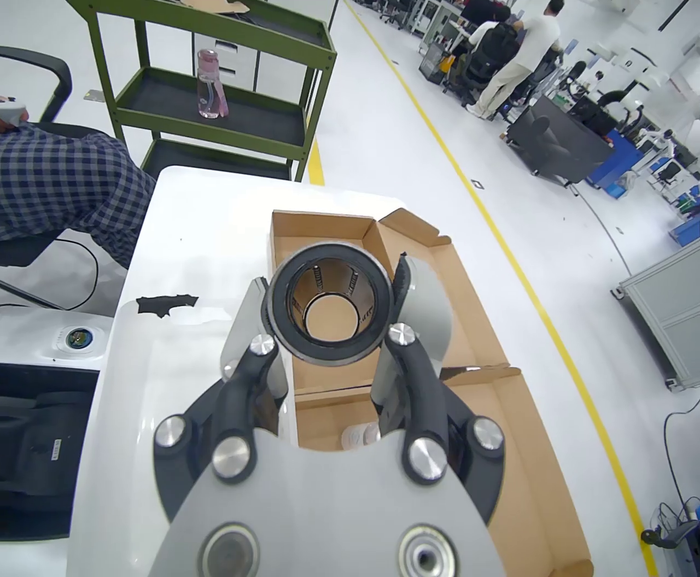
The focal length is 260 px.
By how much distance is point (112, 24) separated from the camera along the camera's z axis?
184.4 cm

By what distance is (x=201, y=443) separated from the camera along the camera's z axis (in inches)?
2.71

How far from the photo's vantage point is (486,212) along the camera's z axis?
192.9 cm

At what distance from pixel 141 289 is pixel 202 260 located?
0.101m

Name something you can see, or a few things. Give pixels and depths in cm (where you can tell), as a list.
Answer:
- black-rimmed metal sleeve bearing [331, 312]
- green shelf cart [262, 118]: 103.9 cm

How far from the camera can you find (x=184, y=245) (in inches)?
18.27

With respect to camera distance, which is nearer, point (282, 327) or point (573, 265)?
point (282, 327)

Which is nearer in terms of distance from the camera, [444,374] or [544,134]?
[444,374]

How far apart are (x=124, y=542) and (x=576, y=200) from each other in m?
3.865

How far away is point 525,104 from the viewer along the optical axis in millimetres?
3190

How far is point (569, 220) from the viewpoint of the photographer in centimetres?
233.1

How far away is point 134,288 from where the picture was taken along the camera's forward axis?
0.401m

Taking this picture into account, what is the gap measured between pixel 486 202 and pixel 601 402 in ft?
4.865

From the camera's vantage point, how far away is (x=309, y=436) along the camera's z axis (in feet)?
1.193

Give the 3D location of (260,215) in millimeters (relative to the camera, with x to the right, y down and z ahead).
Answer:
(-172, -133, 546)

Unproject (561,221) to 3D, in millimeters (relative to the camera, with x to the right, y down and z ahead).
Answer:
(2008, -533, 2273)

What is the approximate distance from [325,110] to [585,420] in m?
2.590

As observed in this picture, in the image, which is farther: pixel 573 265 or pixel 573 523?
pixel 573 265
